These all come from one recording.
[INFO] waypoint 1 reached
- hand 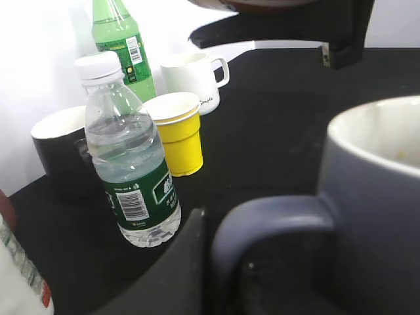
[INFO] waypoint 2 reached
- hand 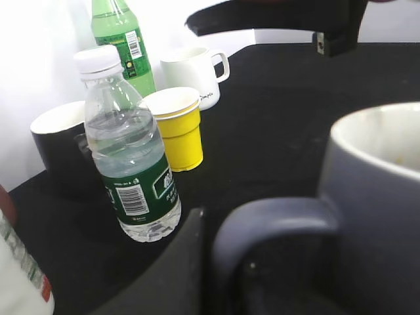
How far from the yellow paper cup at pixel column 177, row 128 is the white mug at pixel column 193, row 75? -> about 19.0 cm
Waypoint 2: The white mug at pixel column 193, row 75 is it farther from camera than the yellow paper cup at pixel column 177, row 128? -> yes
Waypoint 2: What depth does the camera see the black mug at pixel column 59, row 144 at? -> about 34.3 cm
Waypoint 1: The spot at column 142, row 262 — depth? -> about 27.6 cm
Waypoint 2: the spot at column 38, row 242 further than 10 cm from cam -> yes
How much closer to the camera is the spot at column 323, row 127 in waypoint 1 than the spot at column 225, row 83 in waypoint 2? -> 19.2 cm
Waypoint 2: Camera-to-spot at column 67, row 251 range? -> about 30.0 cm
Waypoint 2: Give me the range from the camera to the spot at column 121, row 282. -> about 25.8 cm
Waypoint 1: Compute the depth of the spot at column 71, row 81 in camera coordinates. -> about 46.9 cm
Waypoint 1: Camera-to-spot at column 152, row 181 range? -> about 26.8 cm
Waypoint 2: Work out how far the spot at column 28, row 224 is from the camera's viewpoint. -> about 34.7 cm
